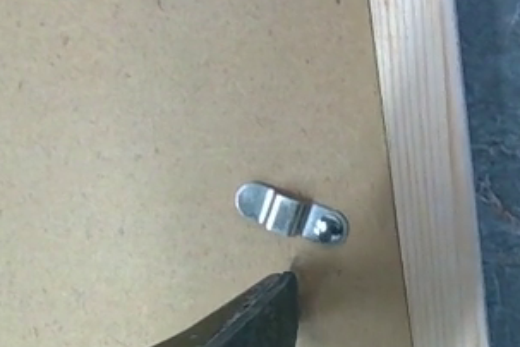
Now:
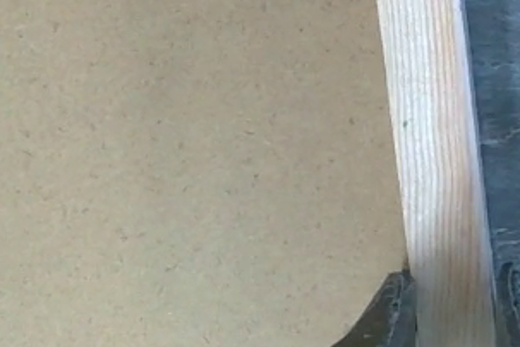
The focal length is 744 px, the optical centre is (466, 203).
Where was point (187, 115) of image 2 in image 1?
out of view
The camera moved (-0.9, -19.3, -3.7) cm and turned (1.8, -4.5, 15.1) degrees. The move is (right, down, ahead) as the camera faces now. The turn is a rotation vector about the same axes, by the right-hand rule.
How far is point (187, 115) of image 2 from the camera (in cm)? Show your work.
Same point in image 1: out of view, so can't triangulate
Depth by eye ~ 15.2 cm
